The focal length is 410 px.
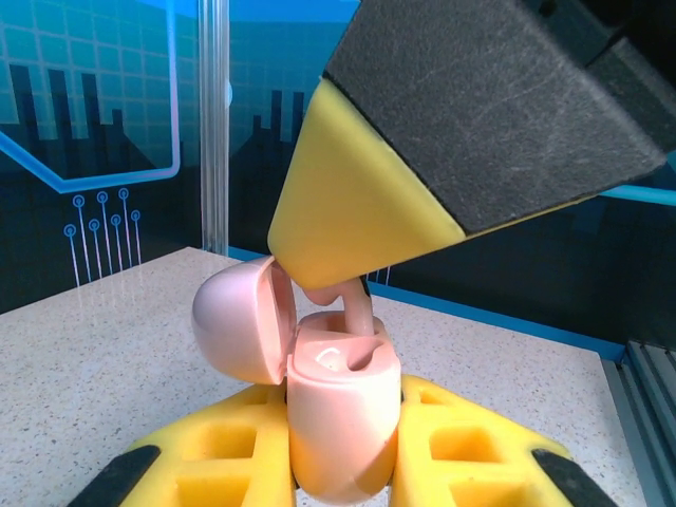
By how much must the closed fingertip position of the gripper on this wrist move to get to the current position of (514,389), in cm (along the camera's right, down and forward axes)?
(19.6, 11.8, 36.3)

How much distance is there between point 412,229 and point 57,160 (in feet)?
2.037

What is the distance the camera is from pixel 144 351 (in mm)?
464

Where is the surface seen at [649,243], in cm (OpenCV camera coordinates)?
(41.9, -1.3, 54.7)

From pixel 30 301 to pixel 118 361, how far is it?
206mm

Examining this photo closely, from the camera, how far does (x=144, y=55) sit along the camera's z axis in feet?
2.046

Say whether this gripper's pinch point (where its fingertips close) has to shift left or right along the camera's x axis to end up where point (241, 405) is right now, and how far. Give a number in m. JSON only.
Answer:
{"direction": "left", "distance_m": 0.019}

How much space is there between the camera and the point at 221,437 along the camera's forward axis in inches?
2.74

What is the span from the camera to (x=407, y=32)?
0.063 metres

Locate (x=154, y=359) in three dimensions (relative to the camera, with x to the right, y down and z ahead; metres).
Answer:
(-0.202, 0.118, 0.451)

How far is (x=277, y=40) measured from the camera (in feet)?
2.255

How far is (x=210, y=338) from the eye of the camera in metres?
0.070

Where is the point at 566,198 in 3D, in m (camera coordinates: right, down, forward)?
(0.035, -0.008, 0.063)

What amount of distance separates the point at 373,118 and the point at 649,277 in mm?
649

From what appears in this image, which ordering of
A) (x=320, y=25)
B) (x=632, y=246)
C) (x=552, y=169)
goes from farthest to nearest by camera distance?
(x=320, y=25), (x=632, y=246), (x=552, y=169)

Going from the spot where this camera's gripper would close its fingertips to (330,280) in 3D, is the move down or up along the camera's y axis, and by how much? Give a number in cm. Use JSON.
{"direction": "up", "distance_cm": 2.9}

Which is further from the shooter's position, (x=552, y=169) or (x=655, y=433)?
(x=655, y=433)

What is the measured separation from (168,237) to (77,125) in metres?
0.244

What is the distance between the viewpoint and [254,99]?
73.6 centimetres

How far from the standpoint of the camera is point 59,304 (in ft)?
1.795

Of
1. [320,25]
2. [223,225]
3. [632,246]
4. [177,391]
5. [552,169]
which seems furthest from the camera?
[223,225]

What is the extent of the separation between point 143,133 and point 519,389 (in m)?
0.648

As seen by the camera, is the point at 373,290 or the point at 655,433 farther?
the point at 373,290

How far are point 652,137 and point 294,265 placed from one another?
6.5 cm

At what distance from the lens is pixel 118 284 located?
2.026 feet

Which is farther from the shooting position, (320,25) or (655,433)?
(320,25)

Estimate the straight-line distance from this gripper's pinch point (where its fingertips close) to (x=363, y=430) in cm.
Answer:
2.5
